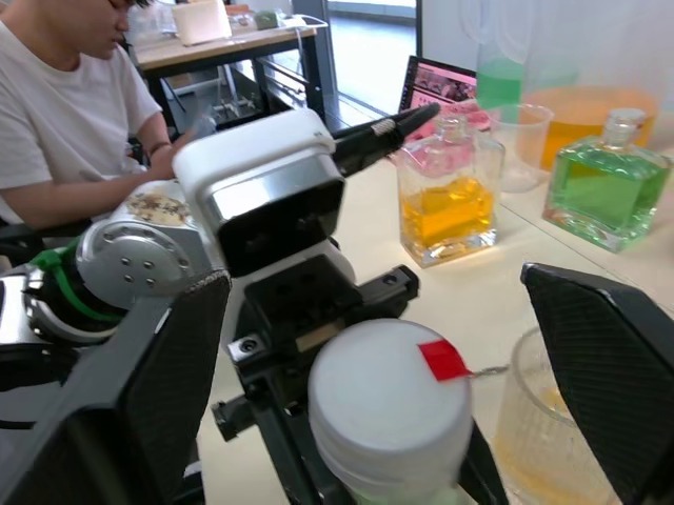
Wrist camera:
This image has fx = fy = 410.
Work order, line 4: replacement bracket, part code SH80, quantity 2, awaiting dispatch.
Which is closer to where the photo was taken from, the surface at column 233, row 165 or the surface at column 203, row 324? Answer in a sentence. -> I'd say the surface at column 203, row 324.
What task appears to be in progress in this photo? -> Robotic equipment appears to be handling a capped container, possibly as part of a liquid-handling task.
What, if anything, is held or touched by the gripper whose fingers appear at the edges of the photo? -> The gripper's fingers appear to be open, with nothing clearly held between them.
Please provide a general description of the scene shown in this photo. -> A robotic arm stands at a pale table, with a white-capped container in front of it and dark gripper fingers at the edges of the view. Glass bottles of orange and green liquid, together with clear cups, are on the table. A person in a white T-shirt is seated in the background.
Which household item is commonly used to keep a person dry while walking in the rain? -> An umbrella
Depth to the white T-shirt at column 63, row 117, please. Tell me briefly. -> About 84.1 cm.
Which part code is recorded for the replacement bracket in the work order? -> SH80
